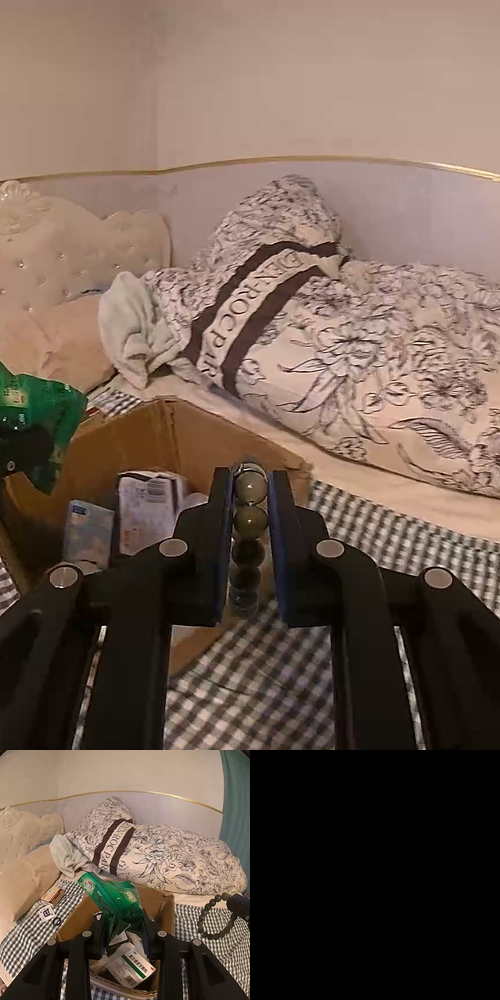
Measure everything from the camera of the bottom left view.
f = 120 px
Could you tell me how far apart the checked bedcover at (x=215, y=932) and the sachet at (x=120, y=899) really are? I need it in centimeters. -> 50 cm
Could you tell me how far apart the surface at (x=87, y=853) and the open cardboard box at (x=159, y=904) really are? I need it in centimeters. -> 42 cm
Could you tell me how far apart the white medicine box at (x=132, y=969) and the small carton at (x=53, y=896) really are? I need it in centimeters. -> 43 cm
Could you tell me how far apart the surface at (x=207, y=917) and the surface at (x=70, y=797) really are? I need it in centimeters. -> 182 cm
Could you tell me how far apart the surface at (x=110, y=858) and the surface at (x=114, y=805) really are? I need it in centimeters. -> 54 cm
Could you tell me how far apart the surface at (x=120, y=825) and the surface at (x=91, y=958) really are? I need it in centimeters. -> 63 cm
